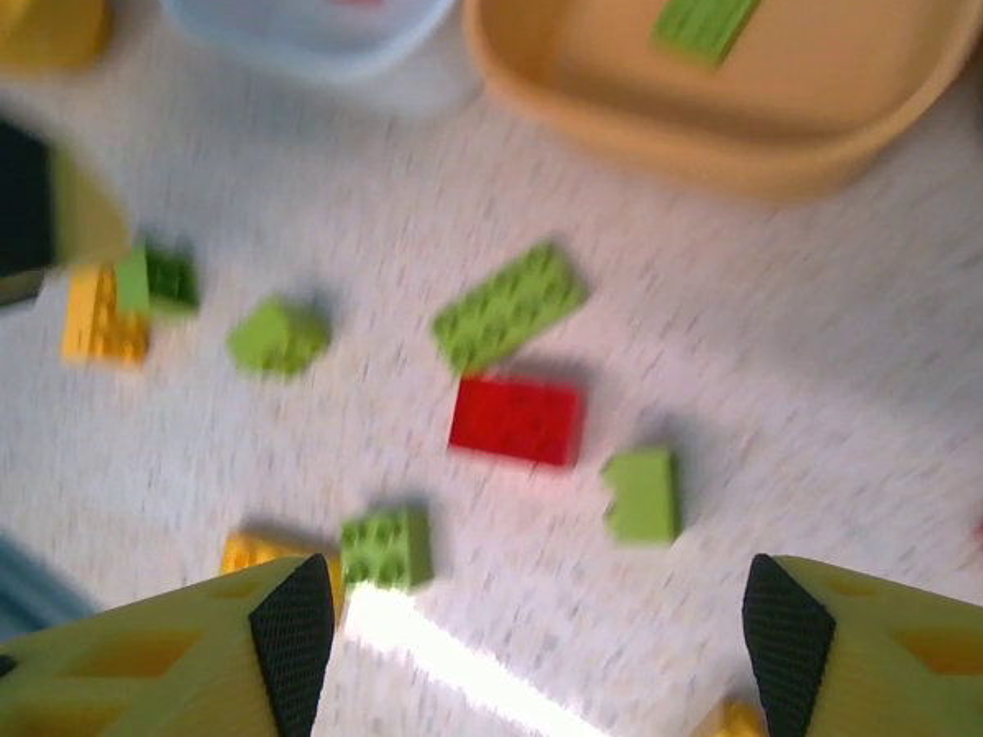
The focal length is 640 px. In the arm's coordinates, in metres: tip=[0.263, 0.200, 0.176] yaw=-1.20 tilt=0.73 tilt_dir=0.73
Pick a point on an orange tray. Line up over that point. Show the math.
Orange tray: pixel (859, 35)
Going straight down, the gripper lands at: (654, 532)
Offset right in the image ≈ 0.086 m
Offset up in the image ≈ 0.183 m
Image right, in the arm's axes = (cos(yaw), sin(yaw)) = (cos(-1.20), sin(-1.20)) = (0.362, -0.932)
Image up, in the arm's axes = (-sin(yaw), cos(yaw)) = (0.932, 0.362)
Move = offset right * image right + offset up * image up = 0.086 * (0.362, -0.932) + 0.183 * (0.932, 0.362) = (0.202, -0.014) m
New position = tip + move = (0.263, 0.200) + (0.202, -0.014) = (0.465, 0.186) m
Length of the move = sqrt(0.202^2 + (-0.014)^2) = 0.202 m
Lined up already (within 0.02 m)? 0.202 >= 0.02, so no
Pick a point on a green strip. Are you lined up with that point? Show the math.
Green strip: pixel (701, 22)
Going straight down, the gripper lands at: (654, 532)
Offset right in the image ≈ 0.028 m
Offset up in the image ≈ 0.196 m
Image right, in the arm's axes = (cos(yaw), sin(yaw)) = (cos(-1.20), sin(-1.20)) = (0.362, -0.932)
Image up, in the arm's axes = (-sin(yaw), cos(yaw)) = (0.932, 0.362)
Move = offset right * image right + offset up * image up = 0.028 * (0.362, -0.932) + 0.196 * (0.932, 0.362) = (0.193, 0.045) m
New position = tip + move = (0.263, 0.200) + (0.193, 0.045) = (0.456, 0.245) m
Length of the move = sqrt(0.193^2 + 0.045^2) = 0.198 m
Lined up (within 0.02 m)? 0.198 >= 0.02, so no
